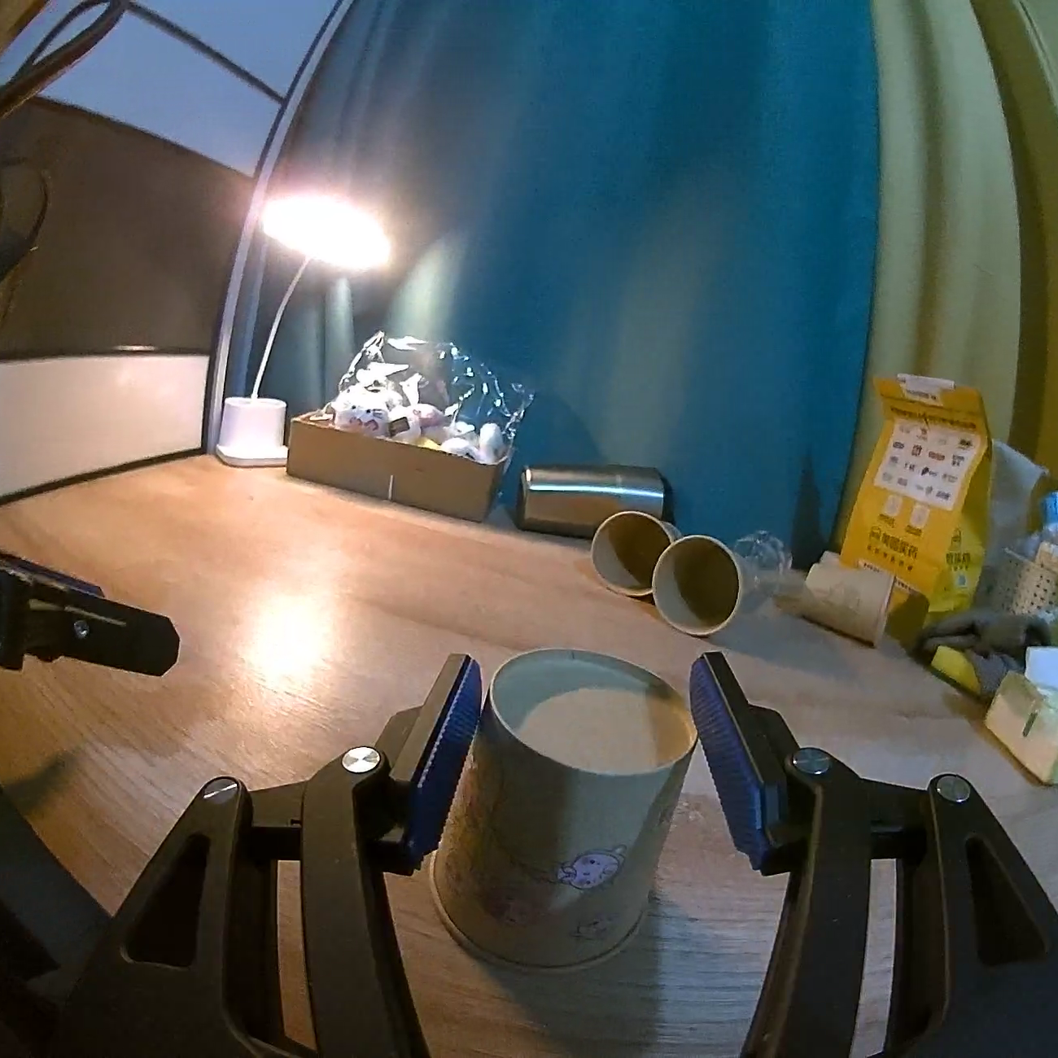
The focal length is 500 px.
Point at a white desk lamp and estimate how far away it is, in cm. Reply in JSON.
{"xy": [327, 229], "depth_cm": 45.3}
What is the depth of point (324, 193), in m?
0.472
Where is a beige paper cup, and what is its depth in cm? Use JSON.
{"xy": [630, 541], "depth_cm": 44.8}
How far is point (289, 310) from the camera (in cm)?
53.6
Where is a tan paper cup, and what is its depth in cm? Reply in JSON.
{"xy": [702, 582], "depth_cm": 40.7}
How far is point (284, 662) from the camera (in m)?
0.219
